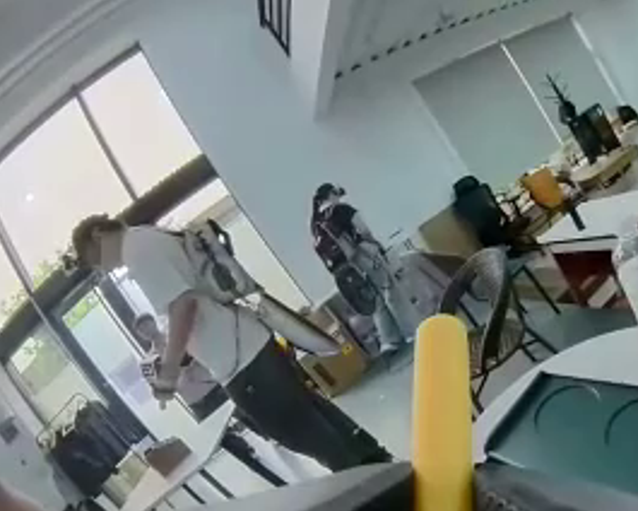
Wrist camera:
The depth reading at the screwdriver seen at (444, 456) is 9 cm.
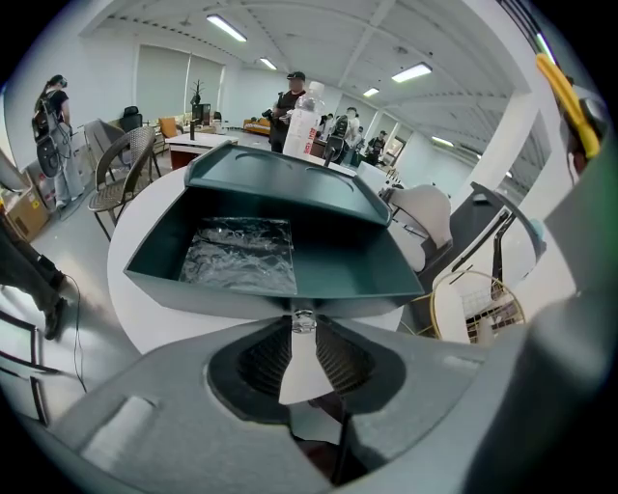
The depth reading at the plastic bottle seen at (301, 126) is 26 cm.
